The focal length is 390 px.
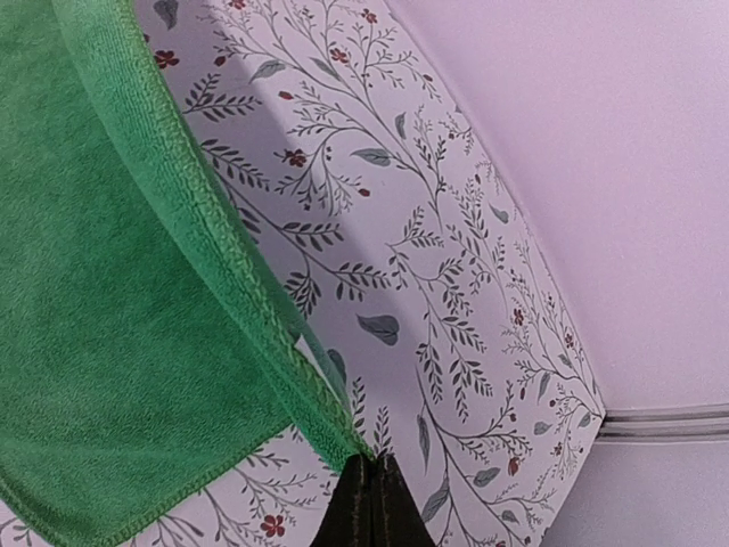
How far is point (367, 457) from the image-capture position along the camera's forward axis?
88 mm

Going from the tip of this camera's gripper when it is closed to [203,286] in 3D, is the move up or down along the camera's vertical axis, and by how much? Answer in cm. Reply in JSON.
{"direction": "up", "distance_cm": 4.5}

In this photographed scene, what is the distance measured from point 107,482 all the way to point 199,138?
7.32 inches

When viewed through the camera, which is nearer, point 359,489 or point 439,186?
point 359,489

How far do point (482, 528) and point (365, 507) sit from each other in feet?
0.82

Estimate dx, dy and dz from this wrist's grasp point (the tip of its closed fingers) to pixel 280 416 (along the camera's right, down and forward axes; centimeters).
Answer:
(-4.5, 2.3, 9.5)

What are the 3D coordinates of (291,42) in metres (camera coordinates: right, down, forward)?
(-0.055, -0.166, 0.247)

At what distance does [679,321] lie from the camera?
29.7cm

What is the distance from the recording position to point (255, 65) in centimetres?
22.7

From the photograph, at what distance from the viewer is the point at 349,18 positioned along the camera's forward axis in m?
0.29

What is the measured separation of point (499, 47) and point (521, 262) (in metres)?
0.20

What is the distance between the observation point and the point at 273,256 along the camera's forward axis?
0.687 ft

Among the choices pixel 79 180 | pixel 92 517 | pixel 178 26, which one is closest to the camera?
pixel 92 517

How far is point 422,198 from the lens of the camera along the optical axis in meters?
0.28

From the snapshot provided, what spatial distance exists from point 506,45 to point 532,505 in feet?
1.35

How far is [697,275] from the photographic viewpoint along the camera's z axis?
26.5cm

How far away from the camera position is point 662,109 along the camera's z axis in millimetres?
229

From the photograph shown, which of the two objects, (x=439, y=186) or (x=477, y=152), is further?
(x=477, y=152)

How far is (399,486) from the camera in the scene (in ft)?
0.24

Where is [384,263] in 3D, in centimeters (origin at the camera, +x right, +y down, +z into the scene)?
(1.2, -0.5, 24.8)

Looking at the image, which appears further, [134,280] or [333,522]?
[134,280]

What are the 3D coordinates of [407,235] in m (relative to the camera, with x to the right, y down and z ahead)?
(0.028, -0.024, 0.264)

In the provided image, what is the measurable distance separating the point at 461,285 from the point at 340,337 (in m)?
0.11

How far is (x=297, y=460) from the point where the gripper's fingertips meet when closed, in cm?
11.5

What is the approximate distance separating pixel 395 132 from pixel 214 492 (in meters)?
0.26

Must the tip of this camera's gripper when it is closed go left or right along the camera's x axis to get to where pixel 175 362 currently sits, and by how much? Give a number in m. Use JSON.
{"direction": "left", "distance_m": 0.092}

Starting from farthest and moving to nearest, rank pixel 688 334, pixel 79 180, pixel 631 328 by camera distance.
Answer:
pixel 631 328
pixel 688 334
pixel 79 180
